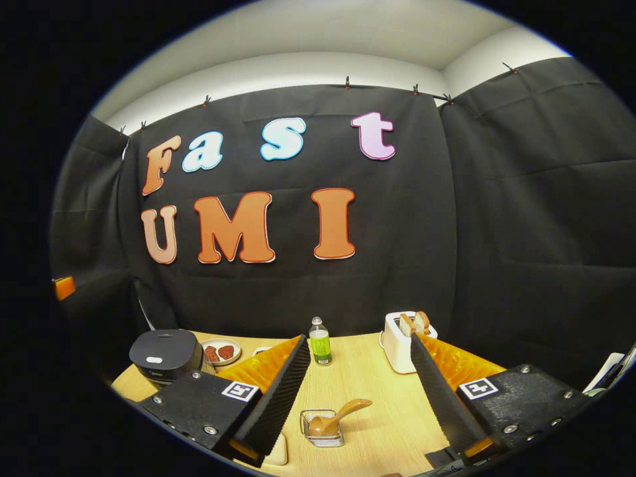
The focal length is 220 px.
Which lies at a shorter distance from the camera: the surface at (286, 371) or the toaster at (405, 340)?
surface at (286, 371)

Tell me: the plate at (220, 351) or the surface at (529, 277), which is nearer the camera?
surface at (529, 277)

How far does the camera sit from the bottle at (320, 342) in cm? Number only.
60.3

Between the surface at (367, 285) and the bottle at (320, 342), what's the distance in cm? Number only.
37.1

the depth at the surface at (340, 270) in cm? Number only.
86.8

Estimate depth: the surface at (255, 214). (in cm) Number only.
85.0

